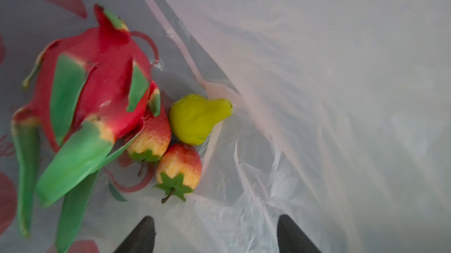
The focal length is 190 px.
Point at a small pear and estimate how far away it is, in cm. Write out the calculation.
Pixel: (197, 118)
Edge pixels: (176, 136), (212, 99)
Apparent size = sqrt((212 - 176)**2 + (136 - 99)**2) = 52 px
Real size ~ 6.4 cm
Distance from the camera = focal length * real size / apparent size = 190 * 6.4 / 52 = 23.4 cm
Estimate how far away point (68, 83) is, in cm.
13.5
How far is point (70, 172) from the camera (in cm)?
13.9
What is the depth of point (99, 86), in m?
0.145
